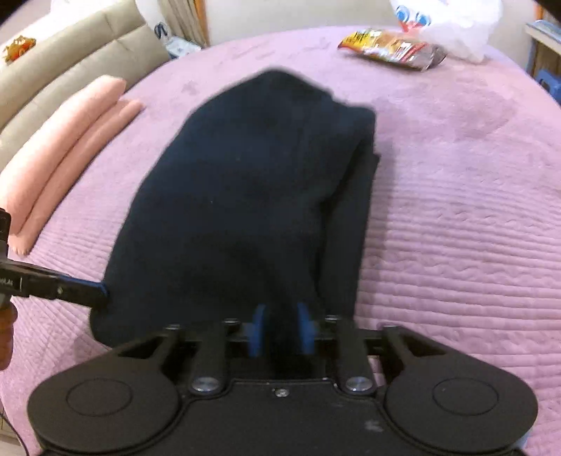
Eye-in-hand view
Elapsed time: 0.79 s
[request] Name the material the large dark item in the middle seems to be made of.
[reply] Soft woven fabric
[request] Along the viewing direction, how far away is pixel (457, 111)?
[reply] 33.4 centimetres
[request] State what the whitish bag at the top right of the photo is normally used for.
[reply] It is normally used for holding or carrying things.
[request] What's the depth to pixel (435, 143)?
[reply] 29.8 centimetres
[request] What's the camera's distance to the pink ribbed bedspread at (456, 196)?
[reply] 24.3 centimetres
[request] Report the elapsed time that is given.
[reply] 0.79 s
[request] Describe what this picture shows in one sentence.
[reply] A black gripper is held over a bed with a pink ribbed cover, where a dark folded piece of fabric lies near some folded peach cloth, a shiny snack-like packet and a whitish plastic bag.
[request] Give the 3D distance separating the pink ribbed bedspread at (456, 196) and pixel (493, 185).
[reply] 6.8 centimetres
